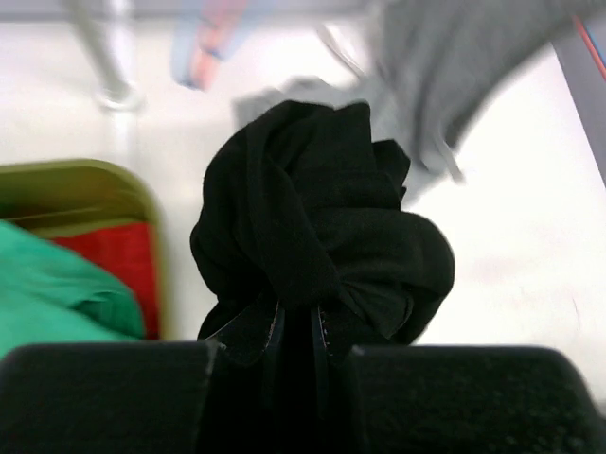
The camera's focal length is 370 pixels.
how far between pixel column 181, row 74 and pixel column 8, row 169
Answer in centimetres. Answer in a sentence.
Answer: The segment joining pixel column 181, row 74 and pixel column 8, row 169 has a length of 31.6cm.
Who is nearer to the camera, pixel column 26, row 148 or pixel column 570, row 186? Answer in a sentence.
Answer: In the depth comparison of pixel column 26, row 148 and pixel column 570, row 186, the closer one is pixel column 26, row 148.
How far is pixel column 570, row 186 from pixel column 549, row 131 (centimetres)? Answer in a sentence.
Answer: The Euclidean distance from pixel column 570, row 186 to pixel column 549, row 131 measures 10.7cm.
